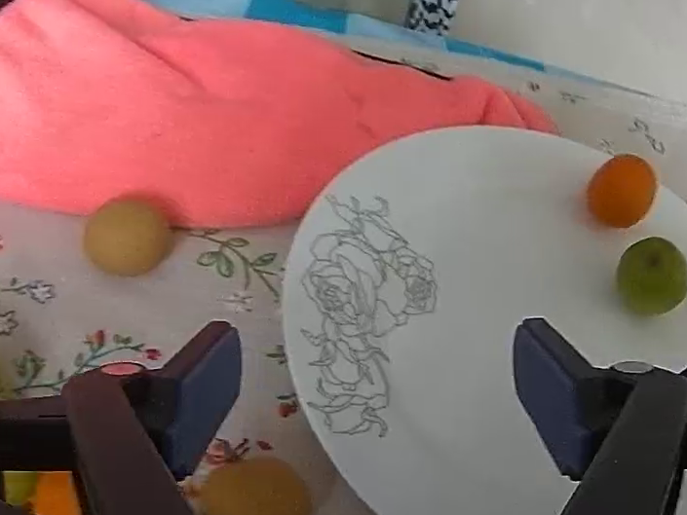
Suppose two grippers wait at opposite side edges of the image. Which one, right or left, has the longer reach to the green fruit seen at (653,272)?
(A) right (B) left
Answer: (B) left
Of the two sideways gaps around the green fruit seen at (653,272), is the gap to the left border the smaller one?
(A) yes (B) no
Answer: (B) no
